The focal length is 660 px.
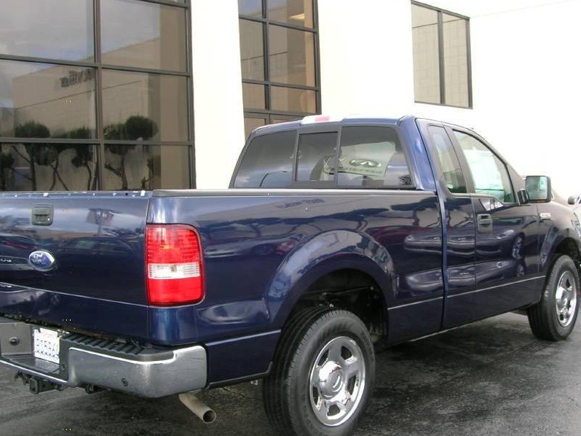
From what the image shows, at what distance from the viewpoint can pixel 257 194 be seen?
3.34 meters

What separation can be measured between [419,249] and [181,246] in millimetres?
1843

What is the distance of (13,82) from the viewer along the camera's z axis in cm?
840

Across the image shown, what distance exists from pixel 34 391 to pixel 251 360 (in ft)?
4.43

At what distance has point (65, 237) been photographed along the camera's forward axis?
3.38m

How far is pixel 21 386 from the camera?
5110mm

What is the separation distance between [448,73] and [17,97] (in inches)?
433

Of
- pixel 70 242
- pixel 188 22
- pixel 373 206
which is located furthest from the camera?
pixel 188 22

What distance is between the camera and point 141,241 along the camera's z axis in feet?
9.92

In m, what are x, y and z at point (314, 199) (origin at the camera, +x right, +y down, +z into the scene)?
(0.13, -0.10, 3.59)

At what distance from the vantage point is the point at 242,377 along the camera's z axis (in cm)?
329

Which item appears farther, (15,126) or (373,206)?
(15,126)

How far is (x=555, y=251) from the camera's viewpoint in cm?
594

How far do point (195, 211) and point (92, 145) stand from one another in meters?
6.57

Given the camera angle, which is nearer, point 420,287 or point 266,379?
point 266,379

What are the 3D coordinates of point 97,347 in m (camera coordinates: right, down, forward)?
(-0.93, 0.63, 3.17)

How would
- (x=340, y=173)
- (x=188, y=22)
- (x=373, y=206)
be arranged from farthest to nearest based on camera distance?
(x=188, y=22)
(x=340, y=173)
(x=373, y=206)

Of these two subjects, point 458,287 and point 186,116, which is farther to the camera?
point 186,116

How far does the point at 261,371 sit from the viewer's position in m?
3.38

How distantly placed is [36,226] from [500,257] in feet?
11.1

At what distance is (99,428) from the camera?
4.16 m

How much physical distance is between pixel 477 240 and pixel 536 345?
5.74ft

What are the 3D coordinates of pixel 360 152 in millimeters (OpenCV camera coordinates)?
(510, -478, 4792)
